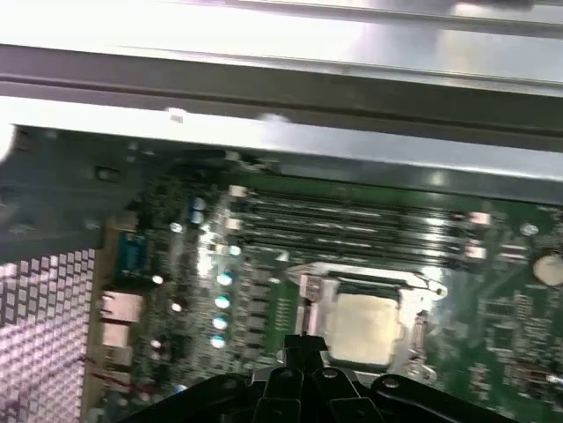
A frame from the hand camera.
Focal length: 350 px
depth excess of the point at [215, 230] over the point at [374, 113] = 15.6 cm
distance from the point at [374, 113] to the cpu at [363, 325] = 17.6 cm
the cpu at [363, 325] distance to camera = 22.5 cm
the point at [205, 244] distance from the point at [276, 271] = 5.2 cm
